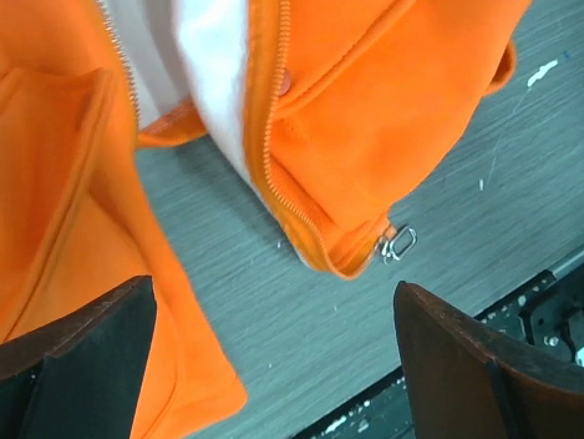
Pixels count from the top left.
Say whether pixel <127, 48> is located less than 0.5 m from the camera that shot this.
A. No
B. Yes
B. Yes
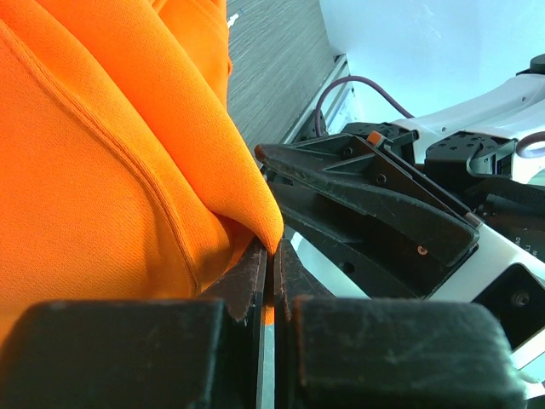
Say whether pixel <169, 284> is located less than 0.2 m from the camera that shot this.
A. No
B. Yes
B. Yes
